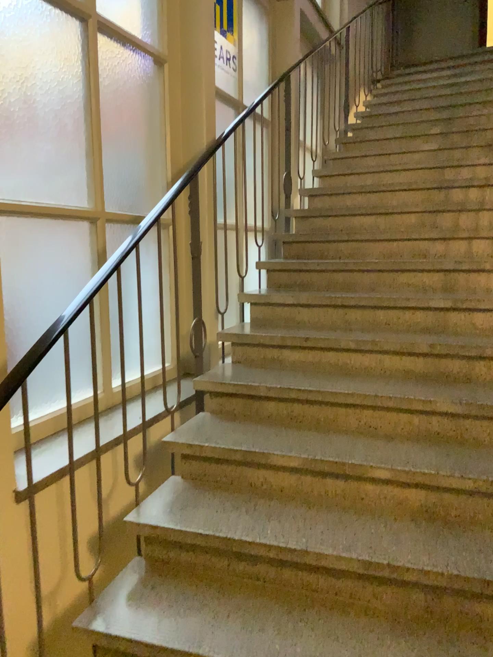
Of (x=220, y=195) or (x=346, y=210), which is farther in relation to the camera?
(x=346, y=210)

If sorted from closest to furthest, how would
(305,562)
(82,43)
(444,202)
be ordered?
(305,562), (82,43), (444,202)

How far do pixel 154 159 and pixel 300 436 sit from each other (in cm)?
177

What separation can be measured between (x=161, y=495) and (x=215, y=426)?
0.42 metres

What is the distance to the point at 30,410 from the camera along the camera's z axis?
78.3 inches

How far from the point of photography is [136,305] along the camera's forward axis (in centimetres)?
204

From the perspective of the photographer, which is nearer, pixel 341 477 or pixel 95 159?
pixel 341 477

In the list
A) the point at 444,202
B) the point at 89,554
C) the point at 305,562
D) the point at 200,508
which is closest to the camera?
the point at 305,562

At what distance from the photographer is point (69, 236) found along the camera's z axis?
7.43 feet

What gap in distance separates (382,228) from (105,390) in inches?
88.3

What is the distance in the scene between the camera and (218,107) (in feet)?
12.0

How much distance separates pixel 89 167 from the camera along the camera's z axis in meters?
2.38

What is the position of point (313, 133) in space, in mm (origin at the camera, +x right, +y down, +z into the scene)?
(559, -1549, 4488)

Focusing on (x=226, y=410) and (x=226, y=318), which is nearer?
(x=226, y=410)

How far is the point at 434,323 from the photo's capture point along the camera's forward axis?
258 cm

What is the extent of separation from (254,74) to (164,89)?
1.69 m

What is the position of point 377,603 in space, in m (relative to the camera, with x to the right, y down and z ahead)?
(0.39, 0.84, 1.63)

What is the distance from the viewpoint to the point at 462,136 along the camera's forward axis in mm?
4340

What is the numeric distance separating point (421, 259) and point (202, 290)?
127 cm

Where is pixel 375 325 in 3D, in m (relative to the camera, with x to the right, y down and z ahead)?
(0.63, 0.02, 2.64)

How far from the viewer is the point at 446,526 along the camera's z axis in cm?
174

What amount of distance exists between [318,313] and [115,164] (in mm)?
1238

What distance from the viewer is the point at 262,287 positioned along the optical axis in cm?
309
